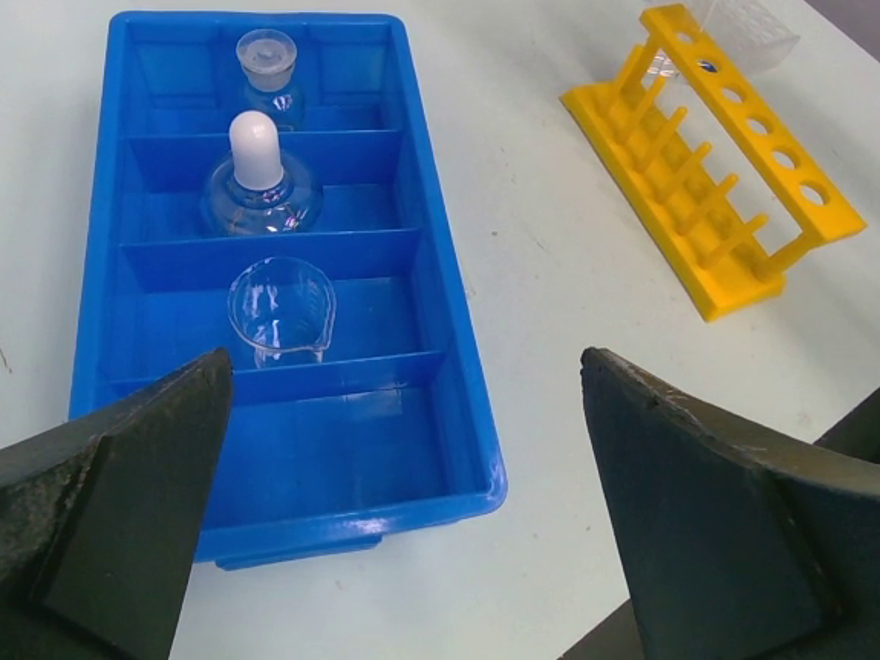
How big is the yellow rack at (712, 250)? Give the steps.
Actual span ≈ 20.8 cm
Opposite edges: (626, 64), (784, 270)
Span in pixels = √((784 − 626)² + (270 − 64)²) = 260 px
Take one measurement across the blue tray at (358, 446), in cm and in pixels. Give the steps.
Actual span ≈ 19.8 cm
Opposite edges: (80, 317), (448, 234)
Span in pixels = √((448 − 80)² + (317 − 234)²) = 377 px
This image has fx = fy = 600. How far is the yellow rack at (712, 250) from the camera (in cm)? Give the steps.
Distance = focal length × actual span ÷ span in pixels = 600 × 20.8 ÷ 260 = 48.0 cm
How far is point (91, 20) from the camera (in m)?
0.491
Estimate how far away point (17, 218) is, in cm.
40.0
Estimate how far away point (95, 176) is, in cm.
32.7
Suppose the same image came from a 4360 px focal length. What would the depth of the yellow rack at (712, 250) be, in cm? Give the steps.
Distance = focal length × actual span ÷ span in pixels = 4360 × 20.8 ÷ 260 = 348.8 cm
